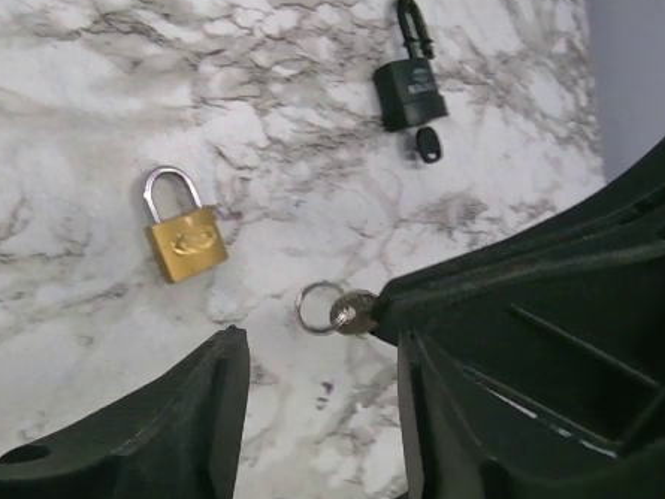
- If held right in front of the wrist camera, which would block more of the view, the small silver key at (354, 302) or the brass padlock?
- the brass padlock
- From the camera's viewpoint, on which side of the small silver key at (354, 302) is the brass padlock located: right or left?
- left
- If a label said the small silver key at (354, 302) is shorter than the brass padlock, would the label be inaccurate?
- no
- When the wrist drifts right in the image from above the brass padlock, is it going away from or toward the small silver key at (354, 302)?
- toward
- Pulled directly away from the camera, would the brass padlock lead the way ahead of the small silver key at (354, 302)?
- yes
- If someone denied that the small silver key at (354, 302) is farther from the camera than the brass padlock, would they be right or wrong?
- right
